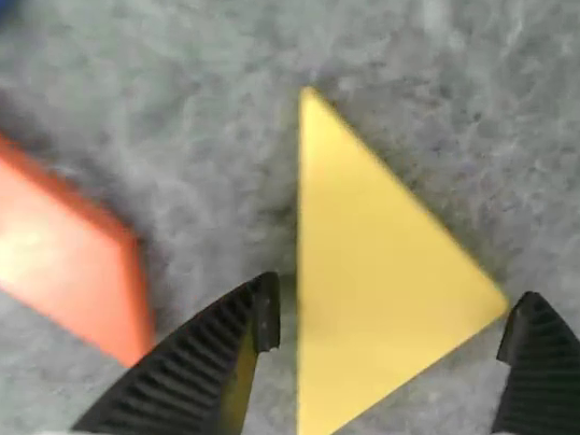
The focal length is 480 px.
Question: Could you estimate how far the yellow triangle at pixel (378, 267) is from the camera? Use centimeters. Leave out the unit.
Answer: 11.0

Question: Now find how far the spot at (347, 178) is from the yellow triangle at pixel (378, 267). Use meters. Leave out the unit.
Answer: 0.022

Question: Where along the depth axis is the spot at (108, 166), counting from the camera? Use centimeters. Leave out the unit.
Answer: 11.2

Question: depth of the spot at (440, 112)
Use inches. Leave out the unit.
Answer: 4.0

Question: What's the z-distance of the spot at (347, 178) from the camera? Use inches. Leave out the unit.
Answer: 4.1

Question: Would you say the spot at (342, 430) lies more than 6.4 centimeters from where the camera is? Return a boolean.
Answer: true

